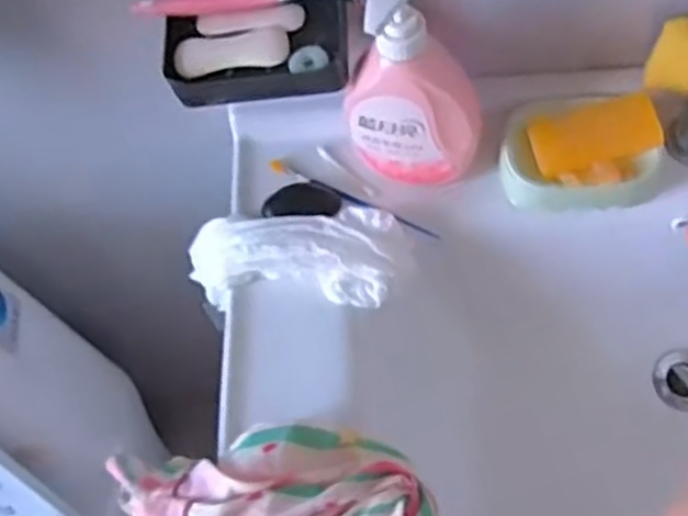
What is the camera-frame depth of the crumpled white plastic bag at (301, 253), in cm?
66.4
